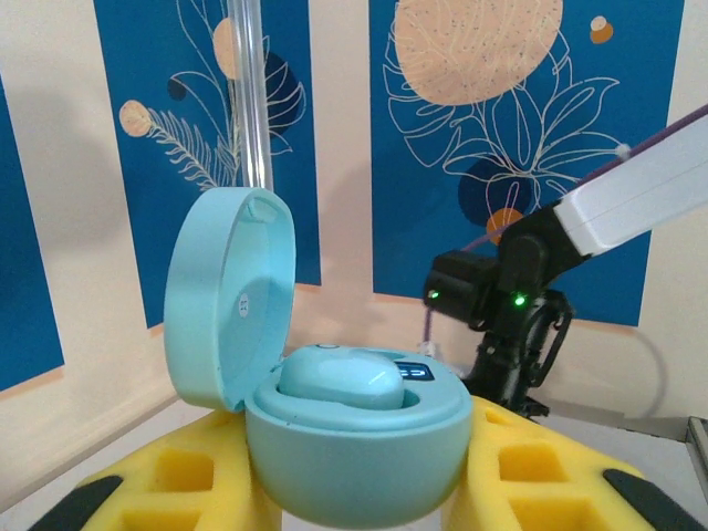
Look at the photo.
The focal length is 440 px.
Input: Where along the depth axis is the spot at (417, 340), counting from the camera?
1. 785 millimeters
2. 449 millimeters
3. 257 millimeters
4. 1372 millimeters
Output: 1. 785 millimeters
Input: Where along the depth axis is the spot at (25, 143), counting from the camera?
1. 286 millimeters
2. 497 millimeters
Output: 2. 497 millimeters
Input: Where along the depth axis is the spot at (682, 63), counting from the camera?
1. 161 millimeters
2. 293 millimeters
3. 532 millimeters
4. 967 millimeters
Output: 3. 532 millimeters
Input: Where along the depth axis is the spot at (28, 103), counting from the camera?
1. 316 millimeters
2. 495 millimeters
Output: 2. 495 millimeters
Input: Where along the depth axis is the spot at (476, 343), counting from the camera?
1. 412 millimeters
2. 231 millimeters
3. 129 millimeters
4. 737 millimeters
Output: 4. 737 millimeters
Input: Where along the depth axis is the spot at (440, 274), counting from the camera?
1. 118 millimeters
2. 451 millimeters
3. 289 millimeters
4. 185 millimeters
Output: 2. 451 millimeters
